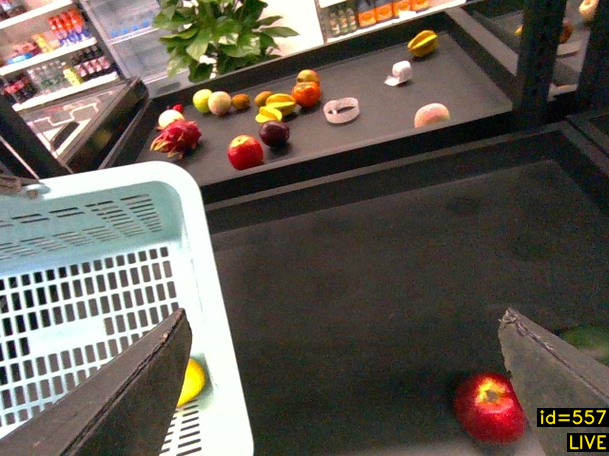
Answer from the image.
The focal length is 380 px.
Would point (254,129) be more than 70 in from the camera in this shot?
No
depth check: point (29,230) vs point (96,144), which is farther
point (96,144)
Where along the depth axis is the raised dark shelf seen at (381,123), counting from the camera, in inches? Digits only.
39.8
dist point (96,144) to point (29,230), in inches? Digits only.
37.8
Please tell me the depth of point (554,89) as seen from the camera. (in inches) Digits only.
31.5
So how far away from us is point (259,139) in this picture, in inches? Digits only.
44.3
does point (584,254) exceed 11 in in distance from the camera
Yes
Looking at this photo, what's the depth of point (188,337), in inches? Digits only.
4.0
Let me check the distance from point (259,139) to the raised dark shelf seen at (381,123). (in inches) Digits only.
14.1
